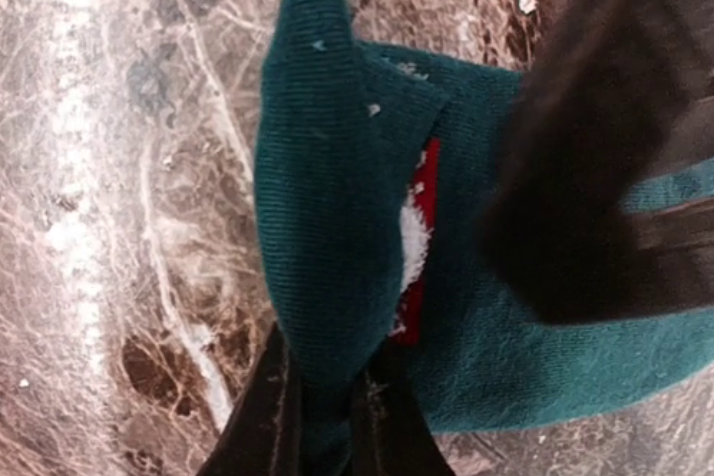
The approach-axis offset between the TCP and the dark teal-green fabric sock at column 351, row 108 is 1.5 cm.
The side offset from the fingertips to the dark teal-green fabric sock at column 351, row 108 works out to 0.3 cm to the right.
